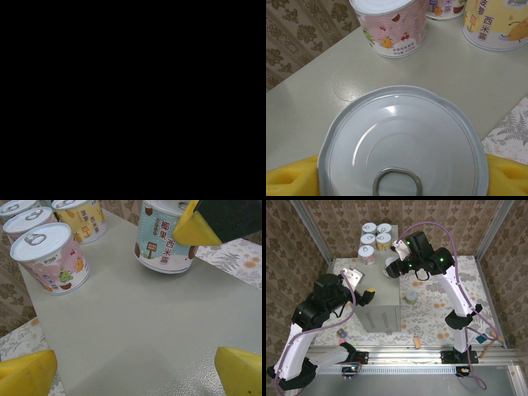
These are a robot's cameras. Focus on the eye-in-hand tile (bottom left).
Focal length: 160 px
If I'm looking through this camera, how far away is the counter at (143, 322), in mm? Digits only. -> 165
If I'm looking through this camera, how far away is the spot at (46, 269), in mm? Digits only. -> 180
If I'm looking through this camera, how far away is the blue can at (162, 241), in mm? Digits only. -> 157
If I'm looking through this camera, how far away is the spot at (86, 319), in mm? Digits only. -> 182
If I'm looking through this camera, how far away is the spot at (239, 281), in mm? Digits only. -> 174
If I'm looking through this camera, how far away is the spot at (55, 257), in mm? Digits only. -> 175
